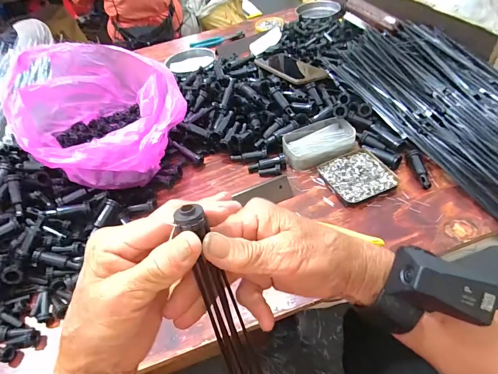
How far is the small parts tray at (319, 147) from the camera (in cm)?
55.5
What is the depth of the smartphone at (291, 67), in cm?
67.6
